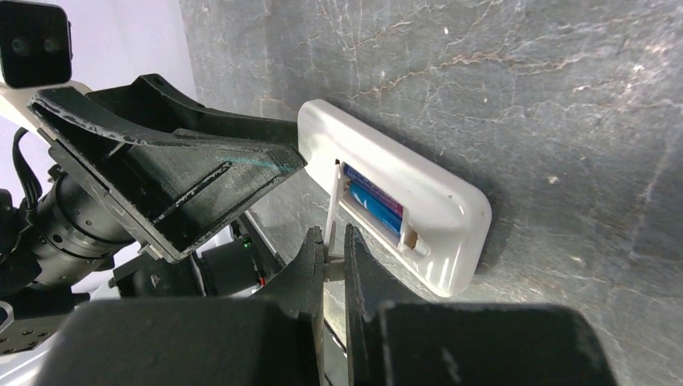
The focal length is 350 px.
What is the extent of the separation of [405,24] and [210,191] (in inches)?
4.85

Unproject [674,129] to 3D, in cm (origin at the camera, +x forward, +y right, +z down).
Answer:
(7.9, 7.7, -1.5)

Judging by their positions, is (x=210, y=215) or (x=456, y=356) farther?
(x=210, y=215)

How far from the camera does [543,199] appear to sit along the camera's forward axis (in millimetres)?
110

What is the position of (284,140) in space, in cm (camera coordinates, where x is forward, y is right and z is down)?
(21.8, -3.4, -3.3)

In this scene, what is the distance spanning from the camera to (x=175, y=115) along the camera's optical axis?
22.4 centimetres

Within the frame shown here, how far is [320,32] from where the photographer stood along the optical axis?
0.192 metres

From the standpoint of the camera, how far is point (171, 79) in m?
0.568

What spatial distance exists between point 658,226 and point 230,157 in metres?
0.163

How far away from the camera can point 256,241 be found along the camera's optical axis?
1.385ft

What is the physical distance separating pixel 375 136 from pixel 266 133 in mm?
88

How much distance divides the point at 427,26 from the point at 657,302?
112 mm

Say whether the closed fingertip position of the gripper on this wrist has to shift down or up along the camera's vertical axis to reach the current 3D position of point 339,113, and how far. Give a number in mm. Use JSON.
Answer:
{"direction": "up", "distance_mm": 59}

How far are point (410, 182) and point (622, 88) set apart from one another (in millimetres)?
69

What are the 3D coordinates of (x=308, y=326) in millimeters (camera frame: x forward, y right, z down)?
(44, -4, 17)

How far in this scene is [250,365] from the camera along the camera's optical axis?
0.098 ft

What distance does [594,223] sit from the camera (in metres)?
0.099

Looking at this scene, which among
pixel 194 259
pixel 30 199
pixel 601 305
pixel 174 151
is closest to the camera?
pixel 601 305

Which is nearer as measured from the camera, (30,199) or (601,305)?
(601,305)

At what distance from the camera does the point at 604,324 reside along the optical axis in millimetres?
105

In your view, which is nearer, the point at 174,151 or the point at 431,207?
the point at 431,207

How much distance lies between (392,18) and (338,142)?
5.9 centimetres

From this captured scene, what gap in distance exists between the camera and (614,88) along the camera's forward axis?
0.087m

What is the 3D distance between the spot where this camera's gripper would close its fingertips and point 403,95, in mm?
67

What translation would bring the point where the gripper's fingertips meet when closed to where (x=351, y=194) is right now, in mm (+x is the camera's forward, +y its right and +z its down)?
(25, 7, -17)

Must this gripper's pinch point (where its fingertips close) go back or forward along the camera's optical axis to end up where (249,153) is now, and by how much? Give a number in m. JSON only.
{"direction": "forward", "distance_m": 0.024}

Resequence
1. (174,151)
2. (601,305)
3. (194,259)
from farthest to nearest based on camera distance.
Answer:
1. (194,259)
2. (174,151)
3. (601,305)
